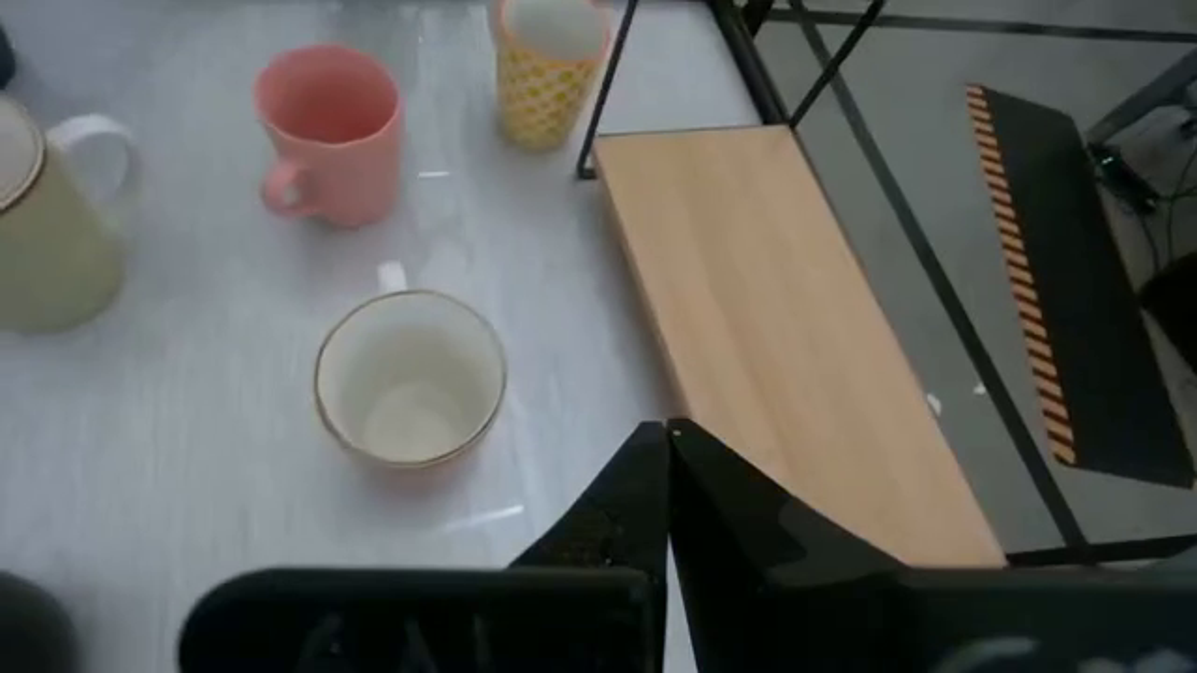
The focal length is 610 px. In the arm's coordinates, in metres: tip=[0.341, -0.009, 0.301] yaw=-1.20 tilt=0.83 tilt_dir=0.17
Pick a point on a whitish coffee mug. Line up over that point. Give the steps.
Whitish coffee mug: at (376, 354)
Where the gripper would land: (512, 575)
Error right in the picture ≈ -0.087 m
Error up in the picture ≈ 0.100 m
Picture right, in the arm's axes = (cos(yaw), sin(yaw)) = (cos(-1.20), sin(-1.20)) = (0.362, -0.932)
Picture up, in the arm's axes = (-sin(yaw), cos(yaw)) = (0.932, 0.362)
Move = error right × picture right + error up × picture up = -0.087 × (0.362, -0.932) + 0.100 × (0.932, 0.362) = (0.062, 0.117) m
Goal = tip + move = (0.341, -0.009) + (0.062, 0.117) = (0.403, 0.108) m
Length of the move = √(0.062² + 0.117²) = 0.132 m
Lined up before moving (within 0.02 m)? 0.132 ≥ 0.02, so no
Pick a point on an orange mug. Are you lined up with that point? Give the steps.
Orange mug: at (326, 92)
Where the gripper would land: (512, 575)
Error right in the picture ≈ -0.151 m
Error up in the picture ≈ 0.290 m
Picture right, in the arm's axes = (cos(yaw), sin(yaw)) = (cos(-1.20), sin(-1.20)) = (0.362, -0.932)
Picture up, in the arm's axes = (-sin(yaw), cos(yaw)) = (0.932, 0.362)
Move = error right × picture right + error up × picture up = -0.151 × (0.362, -0.932) + 0.290 × (0.932, 0.362) = (0.216, 0.246) m
Goal = tip + move = (0.341, -0.009) + (0.216, 0.246) = (0.557, 0.237) m
Length of the move = √(0.216² + 0.246²) = 0.327 m
Lined up (within 0.02 m)? 0.327 ≥ 0.02, so no
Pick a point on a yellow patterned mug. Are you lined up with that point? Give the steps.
Yellow patterned mug: at (554, 30)
Where the gripper would land: (512, 575)
Error right in the picture ≈ -0.004 m
Error up in the picture ≈ 0.368 m
Picture right, in the arm's axes = (cos(yaw), sin(yaw)) = (cos(-1.20), sin(-1.20)) = (0.362, -0.932)
Picture up, in the arm's axes = (-sin(yaw), cos(yaw)) = (0.932, 0.362)
Move = error right × picture right + error up × picture up = -0.004 × (0.362, -0.932) + 0.368 × (0.932, 0.362) = (0.342, 0.137) m
Goal = tip + move = (0.341, -0.009) + (0.342, 0.137) = (0.683, 0.128) m
Length of the move = √(0.342² + 0.137²) = 0.368 m
Lined up (within 0.02 m)? 0.368 ≥ 0.02, so no
